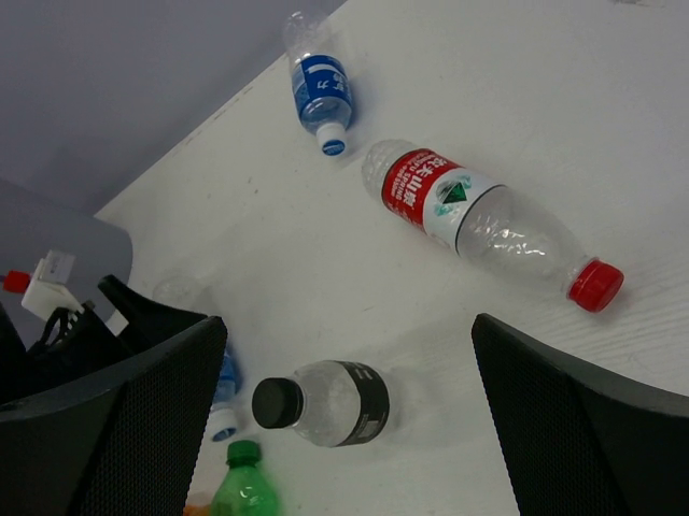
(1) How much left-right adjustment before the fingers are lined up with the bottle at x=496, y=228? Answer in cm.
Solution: right 10.2 cm
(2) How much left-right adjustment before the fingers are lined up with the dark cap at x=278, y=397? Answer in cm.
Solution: left 4.6 cm
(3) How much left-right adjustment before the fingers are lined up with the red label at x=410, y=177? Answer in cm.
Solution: right 4.8 cm
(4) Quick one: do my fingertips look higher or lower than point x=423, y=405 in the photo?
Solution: higher
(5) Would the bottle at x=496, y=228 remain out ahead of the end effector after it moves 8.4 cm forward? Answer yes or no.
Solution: yes
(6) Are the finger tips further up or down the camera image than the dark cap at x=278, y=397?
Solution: up
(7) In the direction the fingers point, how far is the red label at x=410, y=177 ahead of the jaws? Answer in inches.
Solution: about 7.6 in
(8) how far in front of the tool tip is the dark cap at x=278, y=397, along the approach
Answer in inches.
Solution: about 0.9 in
